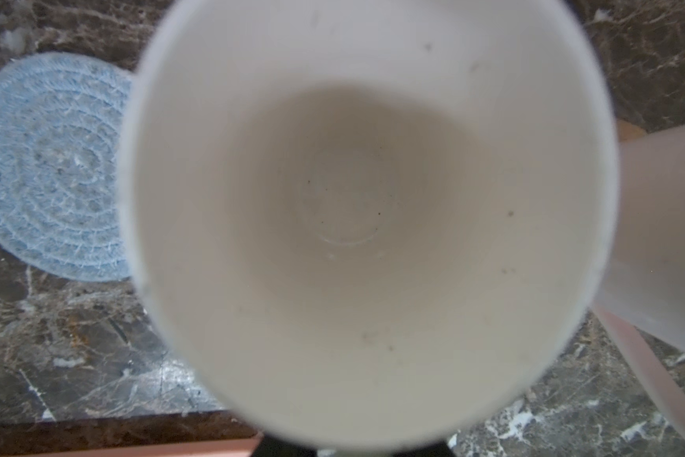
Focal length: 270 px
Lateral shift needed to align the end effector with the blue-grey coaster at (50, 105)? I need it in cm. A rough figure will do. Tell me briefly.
Around 15 centimetres to the left.
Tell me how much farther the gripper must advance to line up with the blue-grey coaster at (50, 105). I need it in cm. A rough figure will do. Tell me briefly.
Around 7 centimetres forward.
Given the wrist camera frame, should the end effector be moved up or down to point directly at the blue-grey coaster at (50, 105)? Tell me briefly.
Up, in the camera frame.
